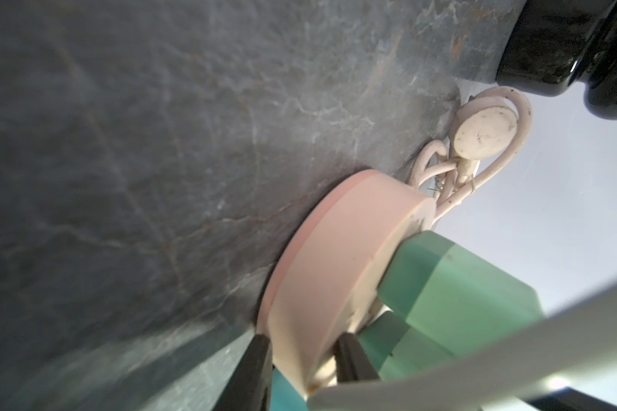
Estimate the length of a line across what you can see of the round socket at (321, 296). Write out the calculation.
Actual size ≈ 8.2 cm
Edges: (278, 369), (393, 178)
Size in pixels = sqrt((393 - 278)^2 + (369 - 178)^2) = 223 px
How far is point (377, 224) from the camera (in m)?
0.086
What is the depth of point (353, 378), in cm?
7.3
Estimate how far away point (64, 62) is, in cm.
3.3
